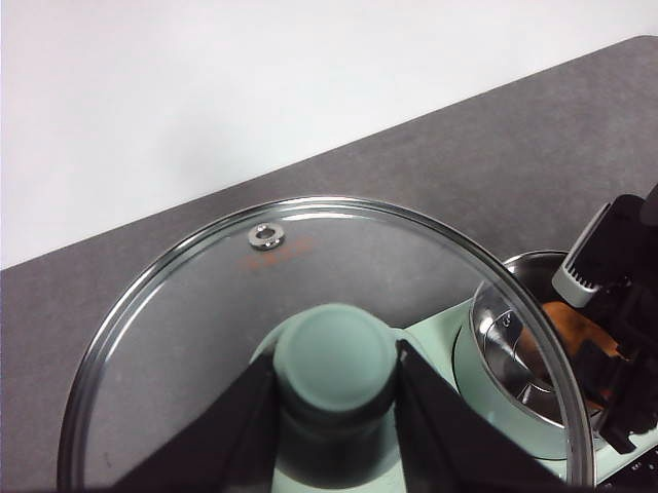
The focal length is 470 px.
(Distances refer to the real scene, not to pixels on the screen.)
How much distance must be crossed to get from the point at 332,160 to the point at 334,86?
109 mm

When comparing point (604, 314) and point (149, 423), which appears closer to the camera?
point (149, 423)

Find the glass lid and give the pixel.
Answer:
(196, 340)

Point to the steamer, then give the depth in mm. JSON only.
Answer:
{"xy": [514, 359], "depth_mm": 392}

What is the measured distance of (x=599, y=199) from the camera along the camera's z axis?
2.068ft

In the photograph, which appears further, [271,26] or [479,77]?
[479,77]

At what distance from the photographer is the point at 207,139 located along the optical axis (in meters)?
0.577

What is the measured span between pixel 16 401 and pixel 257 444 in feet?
1.693

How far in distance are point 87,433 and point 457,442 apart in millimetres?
116

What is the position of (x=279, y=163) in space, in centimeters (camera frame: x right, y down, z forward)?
(-8.2, -11.9, 66.7)

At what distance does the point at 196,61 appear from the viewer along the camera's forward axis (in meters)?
0.498

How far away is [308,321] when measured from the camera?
111 mm

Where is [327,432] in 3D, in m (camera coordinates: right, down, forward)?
(-0.002, 0.041, 0.103)

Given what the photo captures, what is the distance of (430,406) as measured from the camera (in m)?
0.087

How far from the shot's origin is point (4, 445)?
459 mm

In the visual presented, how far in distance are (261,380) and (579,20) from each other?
0.850 m

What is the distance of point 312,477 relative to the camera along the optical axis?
0.111 metres

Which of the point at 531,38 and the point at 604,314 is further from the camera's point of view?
the point at 531,38

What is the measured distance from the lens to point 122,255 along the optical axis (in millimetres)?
589
